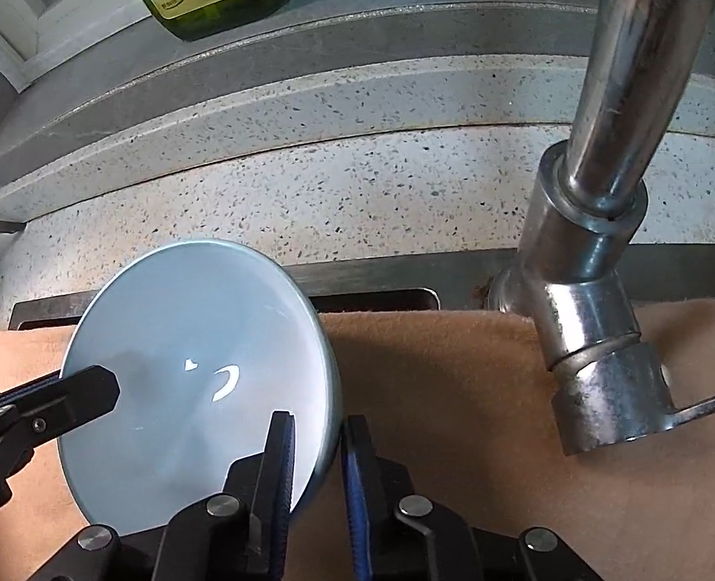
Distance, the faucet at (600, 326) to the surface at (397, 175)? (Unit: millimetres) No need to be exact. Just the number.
160

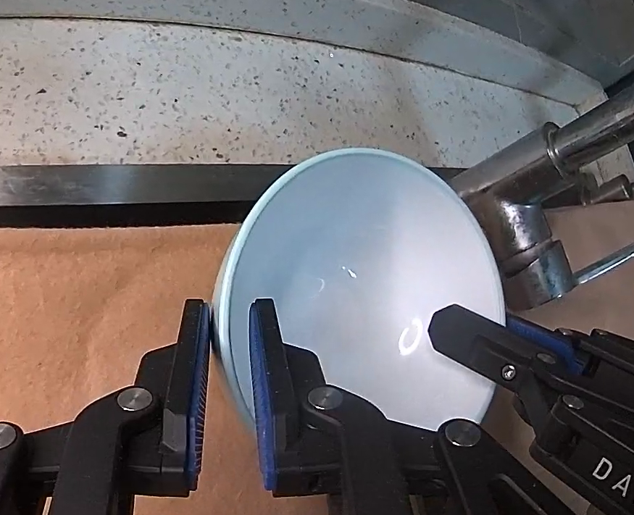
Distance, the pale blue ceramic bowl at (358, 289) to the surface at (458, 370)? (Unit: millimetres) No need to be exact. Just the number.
51

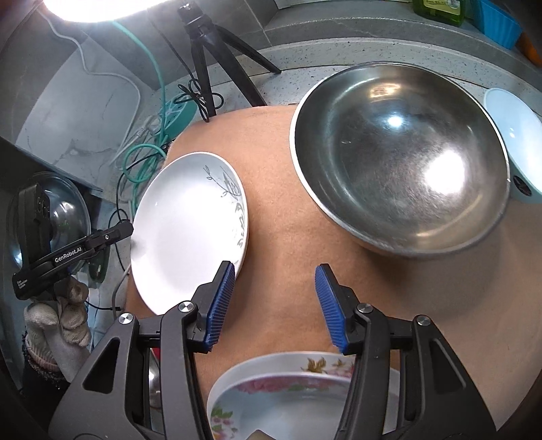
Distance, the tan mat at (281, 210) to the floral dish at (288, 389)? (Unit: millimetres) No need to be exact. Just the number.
151

